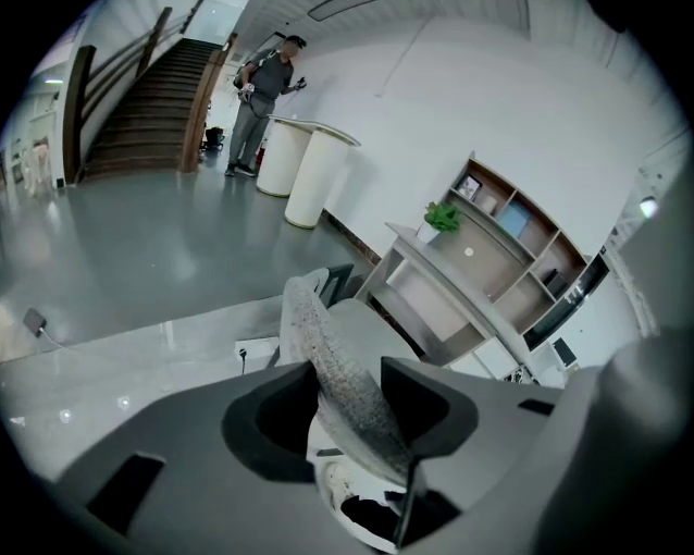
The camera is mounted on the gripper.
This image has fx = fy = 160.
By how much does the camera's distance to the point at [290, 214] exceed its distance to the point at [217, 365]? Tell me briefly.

In this image, the point at [290, 214] is behind the point at [217, 365] by roughly 66.9cm.

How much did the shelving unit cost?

The photo can't tell me that.

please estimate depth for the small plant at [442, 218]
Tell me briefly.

The camera sees the small plant at [442, 218] at a depth of 76.8cm.

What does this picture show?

It shows a wide-angle view past a gripper into a bright room with a staircase, a standing person, a white counter and a desk with shelves.

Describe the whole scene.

A fisheye view shows an indoor space with white walls and a shiny grey floor, with a dark gripper in the foreground around a long, speckled grey object. On the right is a desk with shelves and a green potted plant. In the background, someone in dark clothes stands near a staircase and a white counter.

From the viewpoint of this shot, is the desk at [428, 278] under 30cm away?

No

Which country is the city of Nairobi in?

Nairobi is in Kenya.

